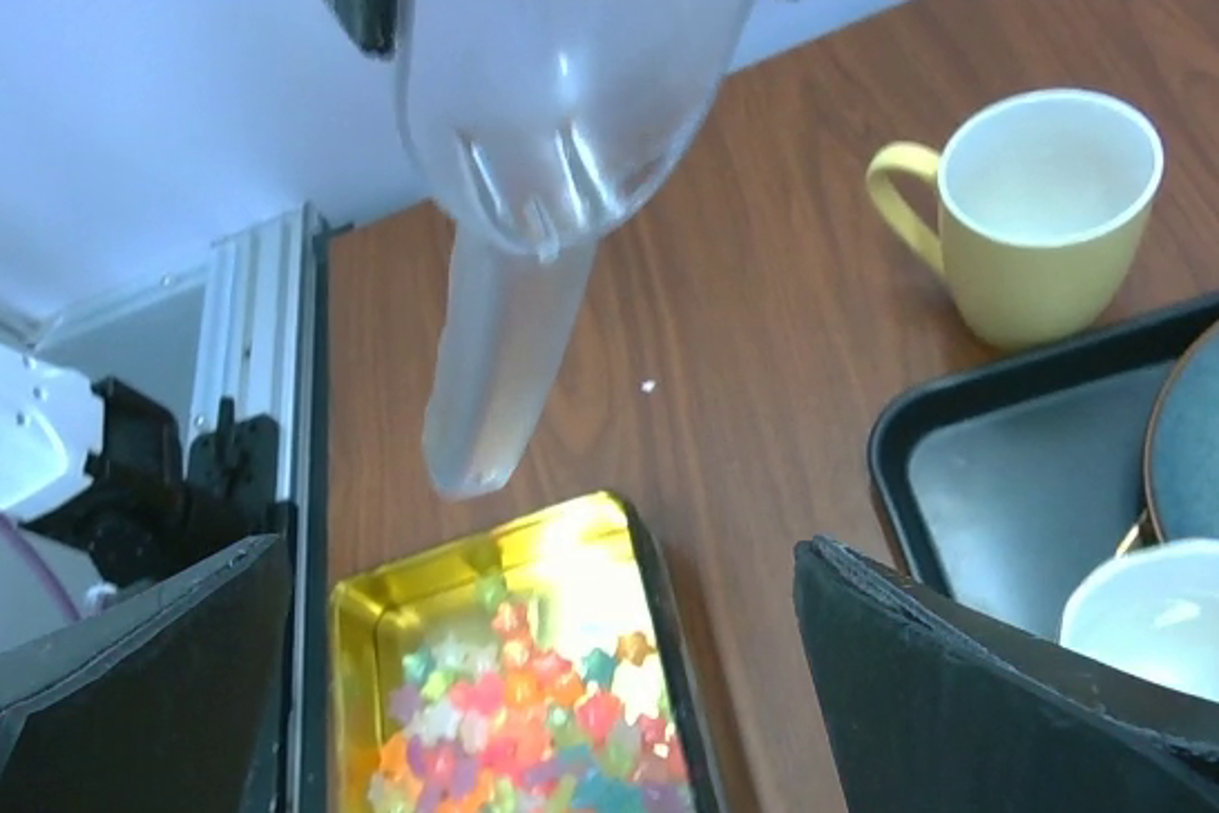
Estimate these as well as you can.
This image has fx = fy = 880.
[INFO] depth to the black tray seen at <1019, 483>: 401 mm
[INFO] required jaw opening for the yellow mug seen at <1034, 206>: 112 mm
[INFO] the gold tin seen at <516, 756> or the white cup seen at <1164, 613> nearer camera: the white cup
